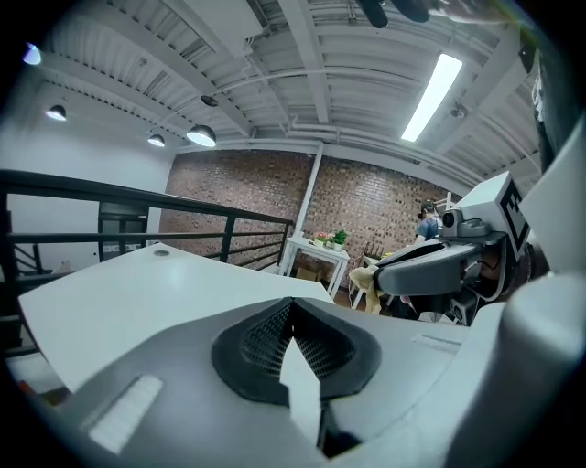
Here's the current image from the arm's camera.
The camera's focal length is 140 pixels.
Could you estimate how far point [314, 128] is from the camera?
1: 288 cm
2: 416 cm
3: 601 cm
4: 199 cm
4
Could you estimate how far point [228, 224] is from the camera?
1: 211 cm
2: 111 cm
2
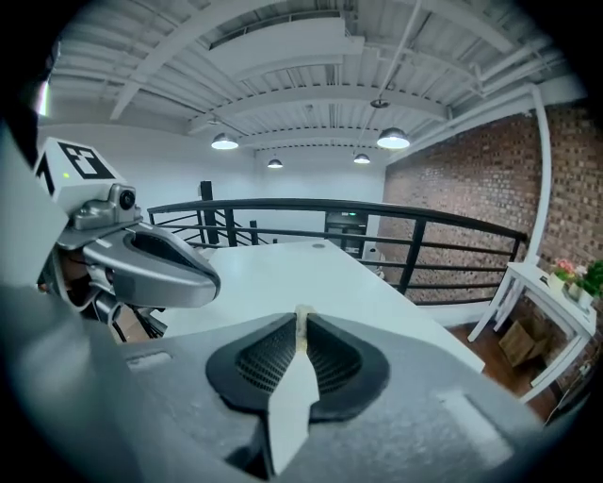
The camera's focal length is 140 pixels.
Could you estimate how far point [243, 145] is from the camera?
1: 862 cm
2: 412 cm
2
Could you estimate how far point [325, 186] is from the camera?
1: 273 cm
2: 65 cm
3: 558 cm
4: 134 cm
3
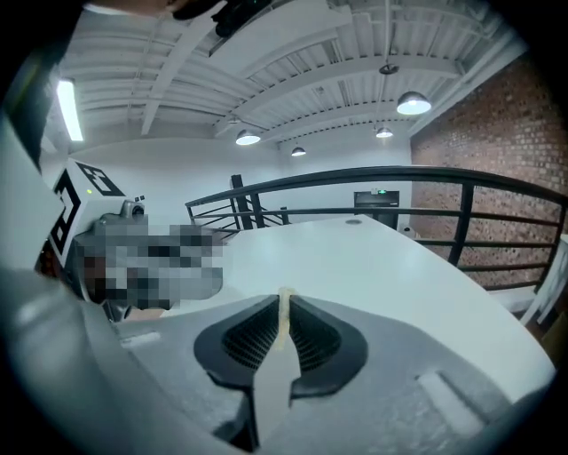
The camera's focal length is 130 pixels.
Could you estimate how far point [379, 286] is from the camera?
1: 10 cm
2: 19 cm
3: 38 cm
2
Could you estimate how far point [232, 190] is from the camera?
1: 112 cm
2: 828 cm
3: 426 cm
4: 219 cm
1
